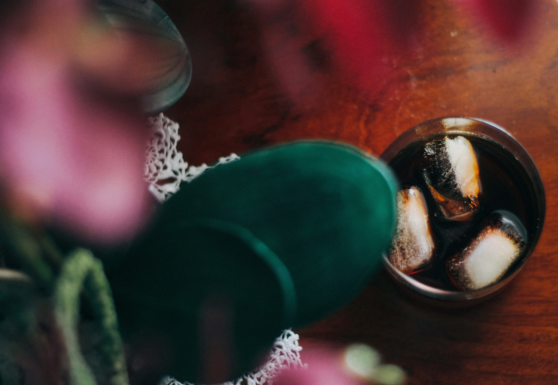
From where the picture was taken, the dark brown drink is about 277 mm away.
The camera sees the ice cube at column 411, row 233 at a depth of 265 mm.
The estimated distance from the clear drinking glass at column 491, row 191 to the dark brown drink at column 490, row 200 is 5 mm.
